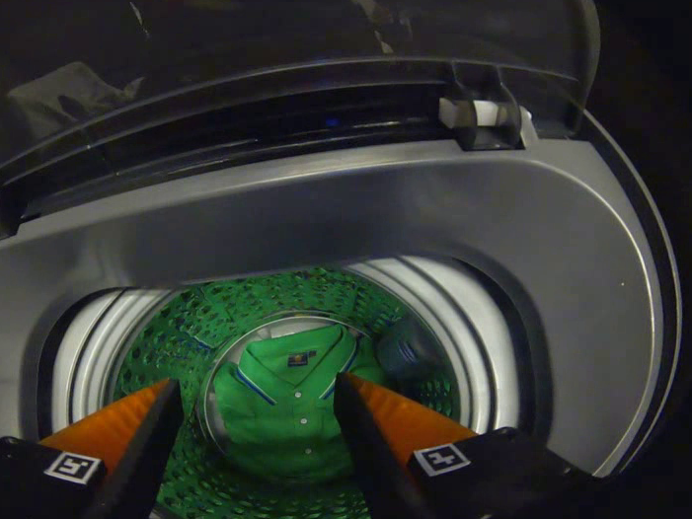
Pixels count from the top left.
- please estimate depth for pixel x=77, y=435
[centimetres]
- 6.3 centimetres
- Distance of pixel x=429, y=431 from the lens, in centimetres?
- 9.8 centimetres
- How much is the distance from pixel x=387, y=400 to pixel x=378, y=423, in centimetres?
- 2.2 centimetres
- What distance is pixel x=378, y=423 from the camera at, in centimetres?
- 10.7 centimetres
